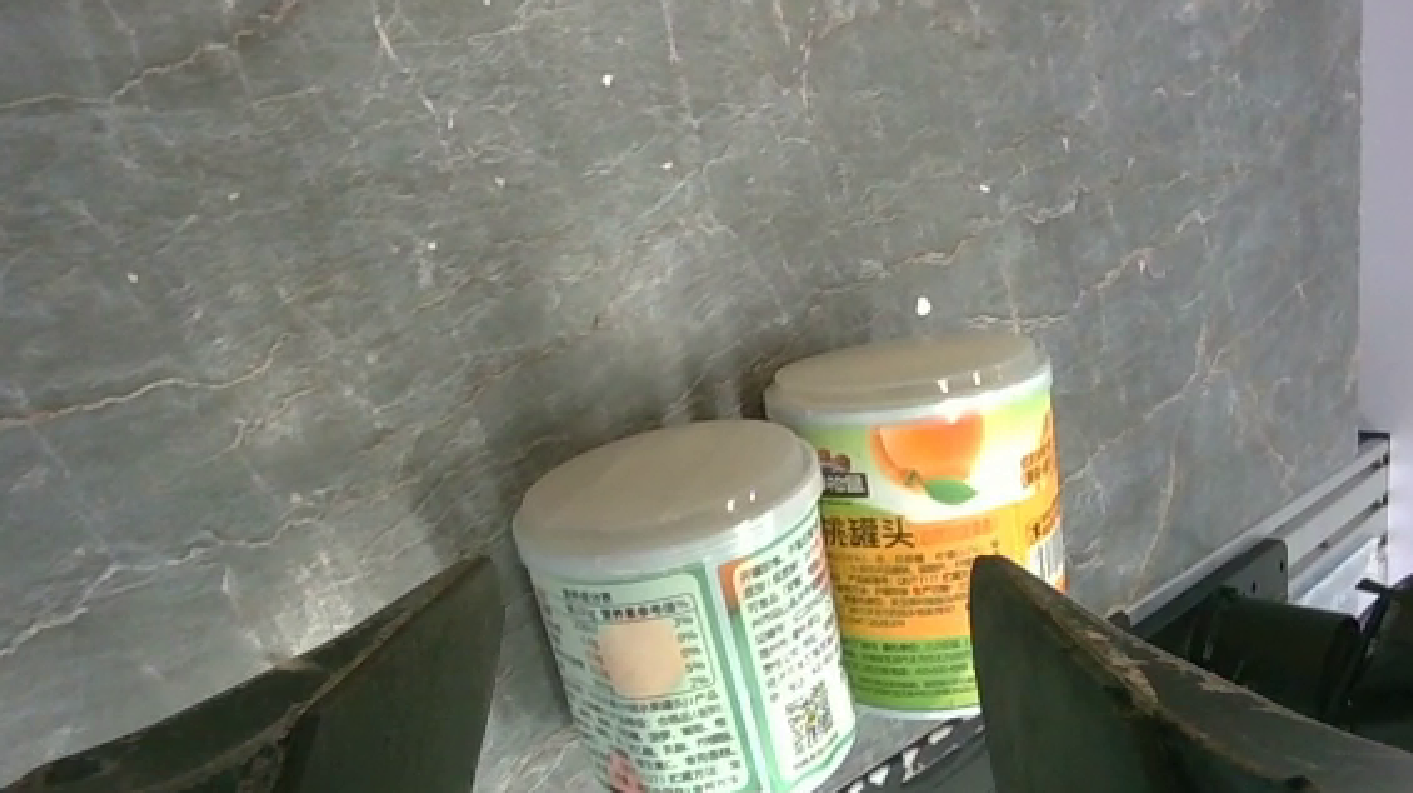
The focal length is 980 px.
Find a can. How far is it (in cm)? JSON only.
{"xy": [671, 549], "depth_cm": 18.7}
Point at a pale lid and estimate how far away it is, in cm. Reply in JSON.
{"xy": [643, 504], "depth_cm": 19.5}
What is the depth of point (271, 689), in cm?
9.6
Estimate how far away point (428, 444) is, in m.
0.21
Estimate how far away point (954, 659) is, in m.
0.24
